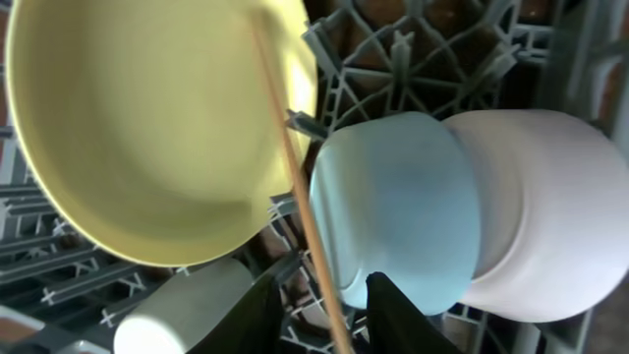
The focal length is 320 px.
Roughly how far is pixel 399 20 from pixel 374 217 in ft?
0.632

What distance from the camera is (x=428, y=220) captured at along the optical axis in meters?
0.140

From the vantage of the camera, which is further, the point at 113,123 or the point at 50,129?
the point at 113,123

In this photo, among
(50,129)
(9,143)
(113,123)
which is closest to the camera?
(50,129)

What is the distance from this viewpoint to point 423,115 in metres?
0.172

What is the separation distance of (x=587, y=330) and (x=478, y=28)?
212mm

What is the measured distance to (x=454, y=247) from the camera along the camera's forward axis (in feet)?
0.461

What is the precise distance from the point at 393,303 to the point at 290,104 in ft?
0.628

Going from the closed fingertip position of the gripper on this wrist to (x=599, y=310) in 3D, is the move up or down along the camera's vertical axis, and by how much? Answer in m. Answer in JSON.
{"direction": "down", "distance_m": 0.029}

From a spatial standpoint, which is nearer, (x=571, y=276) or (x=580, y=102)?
(x=571, y=276)

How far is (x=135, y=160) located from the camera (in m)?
0.201

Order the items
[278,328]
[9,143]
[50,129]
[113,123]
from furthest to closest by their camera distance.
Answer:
[9,143] > [113,123] > [50,129] > [278,328]

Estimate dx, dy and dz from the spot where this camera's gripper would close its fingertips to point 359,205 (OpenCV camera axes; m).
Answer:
(0.020, -0.021, 0.053)

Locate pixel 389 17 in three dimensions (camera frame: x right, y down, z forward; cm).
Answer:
(6.0, -13.4, 26.5)

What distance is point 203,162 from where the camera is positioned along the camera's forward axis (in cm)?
22.6

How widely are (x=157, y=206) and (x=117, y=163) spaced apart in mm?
35

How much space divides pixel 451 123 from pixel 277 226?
165mm

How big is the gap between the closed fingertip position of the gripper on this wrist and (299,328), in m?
0.213

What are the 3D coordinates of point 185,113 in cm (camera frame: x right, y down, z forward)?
(-8.7, -4.3, 21.0)

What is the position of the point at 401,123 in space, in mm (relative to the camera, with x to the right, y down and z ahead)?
(44, -28, 165)

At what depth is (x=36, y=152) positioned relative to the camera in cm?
15.7

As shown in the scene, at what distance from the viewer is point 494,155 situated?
0.479ft

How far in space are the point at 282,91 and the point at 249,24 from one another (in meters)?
0.050

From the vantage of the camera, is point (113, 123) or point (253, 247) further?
point (253, 247)

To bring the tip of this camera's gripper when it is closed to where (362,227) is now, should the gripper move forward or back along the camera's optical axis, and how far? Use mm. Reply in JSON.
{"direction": "forward", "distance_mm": 51}

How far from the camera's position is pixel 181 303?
0.221 m

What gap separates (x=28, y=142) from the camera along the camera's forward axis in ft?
0.507
